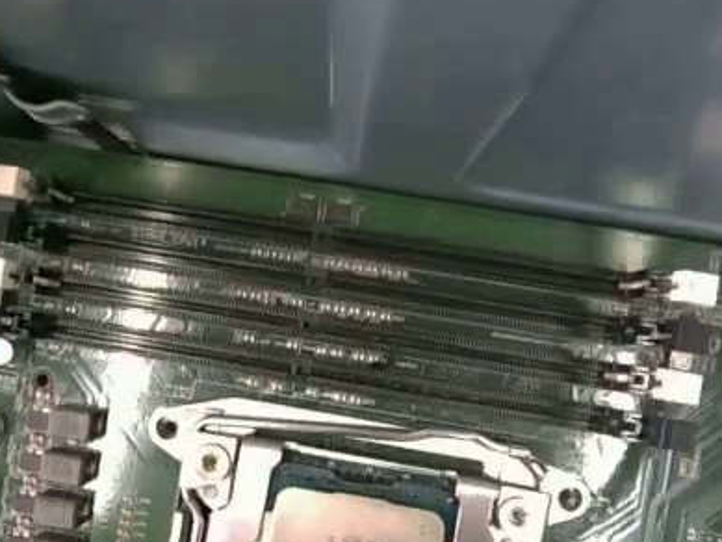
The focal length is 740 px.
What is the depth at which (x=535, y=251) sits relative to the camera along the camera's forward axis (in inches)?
6.84

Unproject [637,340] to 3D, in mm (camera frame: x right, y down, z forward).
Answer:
(60, 15, 166)

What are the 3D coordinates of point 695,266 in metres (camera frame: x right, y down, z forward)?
(0.075, -0.001, 0.176)

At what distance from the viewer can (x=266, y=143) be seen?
6.66 inches

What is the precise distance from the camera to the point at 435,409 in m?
0.169

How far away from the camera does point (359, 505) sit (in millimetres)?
160

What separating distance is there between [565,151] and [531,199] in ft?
0.118

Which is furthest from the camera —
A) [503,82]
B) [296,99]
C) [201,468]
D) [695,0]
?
[201,468]

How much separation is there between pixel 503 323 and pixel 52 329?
0.344 feet

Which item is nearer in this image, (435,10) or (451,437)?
(435,10)

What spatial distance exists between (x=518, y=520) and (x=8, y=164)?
145 mm

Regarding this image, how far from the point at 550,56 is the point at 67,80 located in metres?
0.093

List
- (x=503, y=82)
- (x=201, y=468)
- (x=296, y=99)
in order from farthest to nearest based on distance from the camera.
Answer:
(x=201, y=468) > (x=296, y=99) > (x=503, y=82)

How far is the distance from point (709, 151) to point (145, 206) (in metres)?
0.115

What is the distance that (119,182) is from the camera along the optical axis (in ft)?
0.563

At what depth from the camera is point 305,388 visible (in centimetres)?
16.9

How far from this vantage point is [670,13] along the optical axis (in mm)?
83

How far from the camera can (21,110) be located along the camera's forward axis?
0.156 metres

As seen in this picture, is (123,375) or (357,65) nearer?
(357,65)

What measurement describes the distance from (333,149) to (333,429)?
0.062 meters

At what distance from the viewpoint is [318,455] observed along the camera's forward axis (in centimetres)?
16.5

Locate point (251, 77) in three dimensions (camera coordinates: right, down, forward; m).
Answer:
(-0.019, -0.033, 0.127)

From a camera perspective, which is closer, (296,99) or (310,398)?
(296,99)
